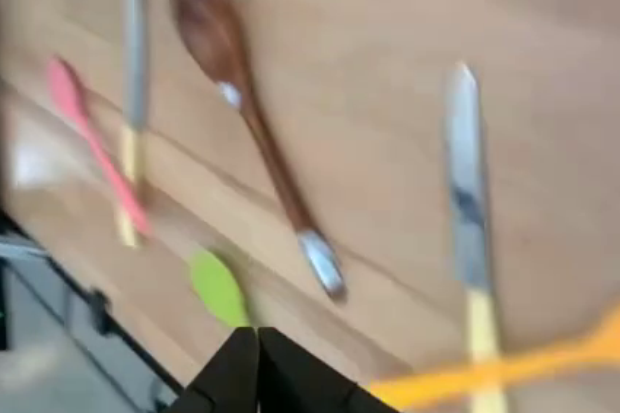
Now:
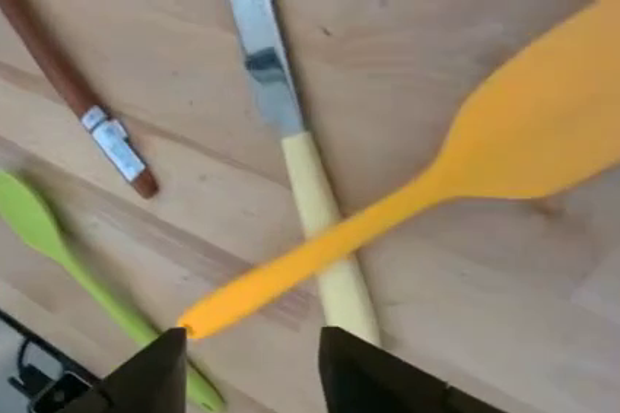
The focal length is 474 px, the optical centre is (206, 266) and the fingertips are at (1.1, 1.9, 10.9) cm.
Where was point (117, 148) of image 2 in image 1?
[322, 262]
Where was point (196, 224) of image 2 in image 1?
[371, 329]
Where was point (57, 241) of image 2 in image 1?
[241, 315]
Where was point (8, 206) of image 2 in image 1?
[203, 281]
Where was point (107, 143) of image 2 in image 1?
[315, 257]
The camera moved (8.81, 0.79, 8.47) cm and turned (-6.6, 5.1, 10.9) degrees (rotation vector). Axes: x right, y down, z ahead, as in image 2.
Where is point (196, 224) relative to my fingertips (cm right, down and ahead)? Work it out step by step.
Match in image 1: (371, 329)
Lens distortion: small
Without the rotation = (371, 329) rotated by (6.6, -5.1, -10.9) degrees = (328, 246)
Shift in x = 328 − 196 = 132 px
Pixels from centre = 328 − 206 = 122 px
Depth = (focal length × move right − pixels from centre × move ahead) ÷ shift = (474 × 8.81 − 122 × 8.47) ÷ 132 = (4175.94 − 1033.34) ÷ 132 = 3142.6 ÷ 132 = 23.8 cm
Right of the camera = (x − centre x) × depth ÷ focal length = (196 − 206) × 23.8 ÷ 474 = -0.5 cm
Down from the camera = (y − centre y) × depth ÷ focal length = (224 − 266) × 23.8 ÷ 474 = -2.1 cm
From the fingertips = (right, down, depth) − fingertips = (-0.5, -2.1, 23.8) − (1.1, 1.9, 10.9) = (-1.6, -4.0, 12.9) cm
If I closed now, would that point be between the fingertips? no
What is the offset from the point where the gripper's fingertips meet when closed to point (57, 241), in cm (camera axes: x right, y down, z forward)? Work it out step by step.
Match in image 1: (241, 315)
Lens distortion: small
Without the rotation = (241, 315) rotated by (6.6, -5.1, -10.9) degrees = (202, 257)
Shift in x = 202 − 57 = 145 px
Pixels from centre = 202 − 206 = -4 px
Depth = (focal length × move right − pixels from centre × move ahead) ÷ shift = (474 × 8.81 − (-4) × 8.47) ÷ 145 = (4175.94 − (-33.88)) ÷ 145 = 4209.82 ÷ 145 = 29.0 cm
Right of the camera = (x − centre x) × depth ÷ focal length = (57 − 206) × 29.0 ÷ 474 = -9.1 cm
Down from the camera = (y − centre y) × depth ÷ focal length = (241 − 266) × 29.0 ÷ 474 = -1.5 cm
From the fingertips = (right, down, depth) − fingertips = (-9.1, -1.5, 29.0) − (1.1, 1.9, 10.9) = (-10.2, -3.4, 18.1) cm
If I closed now, would that point be between the fingertips? no
